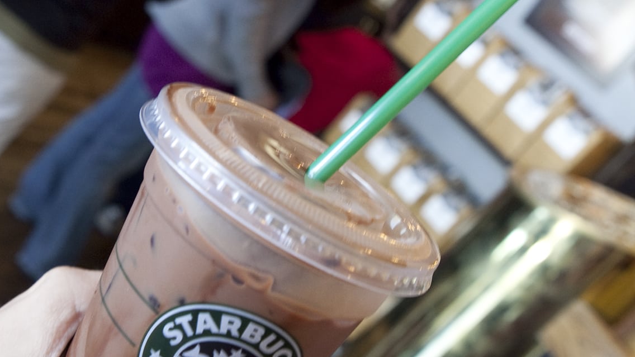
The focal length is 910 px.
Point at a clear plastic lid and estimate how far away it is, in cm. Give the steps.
Position in the image: (282, 196)
Endpoints: (148, 102), (430, 281)
Size in the image = sqrt((430 - 148)^2 + (281 - 102)^2) = 334 px
Real size ≈ 10.0 cm
Distance from the camera = focal length * real size / size in the image = 910 * 10.0 / 334 = 27.2 cm
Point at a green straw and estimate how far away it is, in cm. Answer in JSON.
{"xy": [431, 66], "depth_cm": 26.4}
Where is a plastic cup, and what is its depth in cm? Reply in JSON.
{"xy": [236, 275], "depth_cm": 26.4}
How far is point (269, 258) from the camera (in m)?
0.264
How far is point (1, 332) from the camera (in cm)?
29.2
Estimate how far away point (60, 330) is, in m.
0.299
